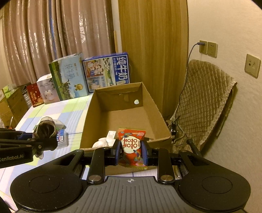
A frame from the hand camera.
Query: Which has the larger depth value, the red candy packet located at x=132, y=144 or the spot at x=52, y=56?
Result: The spot at x=52, y=56
Query: Which has the larger depth value, the spot at x=57, y=94 or the spot at x=109, y=31?
Result: The spot at x=109, y=31
Query: Which has the larger depth value, the spot at x=100, y=9 or the spot at x=222, y=158?
Result: The spot at x=100, y=9
Query: Which has the larger depth value, the spot at x=115, y=89 or the spot at x=59, y=83?
Result: The spot at x=59, y=83
Query: Could you tell me how far apart the red candy packet located at x=132, y=144 and the spot at x=100, y=9 really are?
Result: 165.8 centimeters
Query: what's the real distance the spot at x=57, y=94 to the spot at x=59, y=83
Result: 7.5 centimeters
